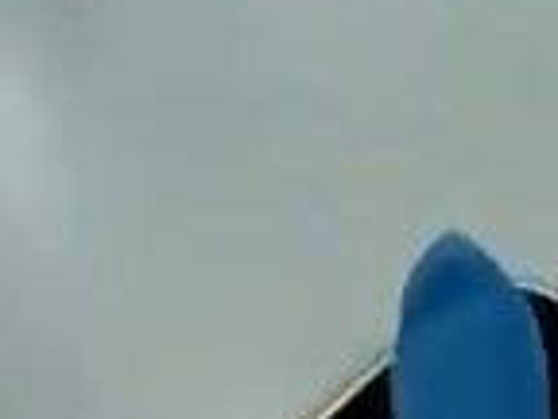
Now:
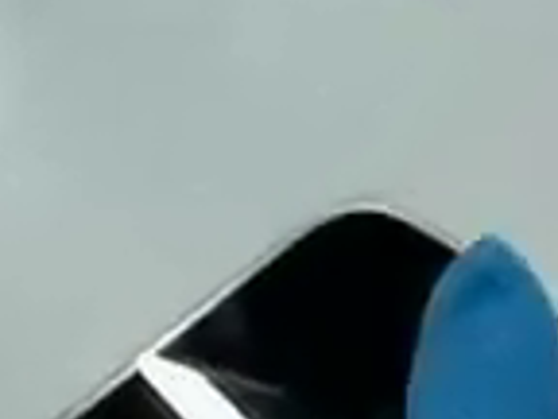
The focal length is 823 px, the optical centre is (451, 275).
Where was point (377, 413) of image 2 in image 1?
out of view
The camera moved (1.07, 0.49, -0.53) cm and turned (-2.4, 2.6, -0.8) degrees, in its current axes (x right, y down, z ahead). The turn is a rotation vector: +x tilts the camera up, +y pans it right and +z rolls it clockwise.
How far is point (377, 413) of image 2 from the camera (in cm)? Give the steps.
In image 1: out of view, so can't triangulate
Depth ≈ 16.3 cm
